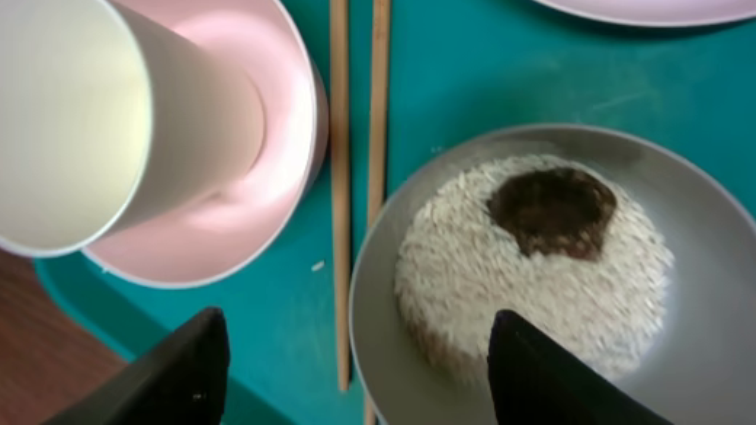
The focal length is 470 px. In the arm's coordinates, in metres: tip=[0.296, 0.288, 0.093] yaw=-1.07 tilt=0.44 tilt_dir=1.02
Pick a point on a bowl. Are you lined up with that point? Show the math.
Bowl: pixel (717, 374)
Where the gripper would land: (403, 252)
Gap right in the picture ≈ 0.092 m
Gap up in the picture ≈ -0.026 m
Picture right, in the arm's axes = (cos(yaw), sin(yaw)) = (cos(-1.07), sin(-1.07)) = (0.480, -0.877)
Picture up, in the arm's axes = (-sin(yaw), cos(yaw)) = (0.877, 0.480)
Move = gap right * picture right + gap up * picture up = 0.092 * (0.480, -0.877) + (-0.026) * (0.877, 0.480) = (0.021, -0.093) m
Goal = tip + move = (0.296, 0.288) + (0.021, -0.093) = (0.317, 0.195) m
Length of the move = sqrt(0.021^2 + (-0.093)^2) = 0.095 m
Lined up (within 0.02 m)? 0.095 >= 0.02, so no
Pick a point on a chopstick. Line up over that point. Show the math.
Chopstick: pixel (336, 37)
Where the gripper would land: (403, 252)
Gap right in the picture ≈ -0.031 m
Gap up in the picture ≈ 0.080 m
Picture right, in the arm's axes = (cos(yaw), sin(yaw)) = (cos(-1.07), sin(-1.07)) = (0.480, -0.877)
Picture up, in the arm's axes = (-sin(yaw), cos(yaw)) = (0.877, 0.480)
Move = gap right * picture right + gap up * picture up = -0.031 * (0.480, -0.877) + 0.080 * (0.877, 0.480) = (0.055, 0.066) m
Goal = tip + move = (0.296, 0.288) + (0.055, 0.066) = (0.351, 0.354) m
Length of the move = sqrt(0.055^2 + 0.066^2) = 0.086 m
Lined up to begin with (within 0.02 m)? 0.086 >= 0.02, so no
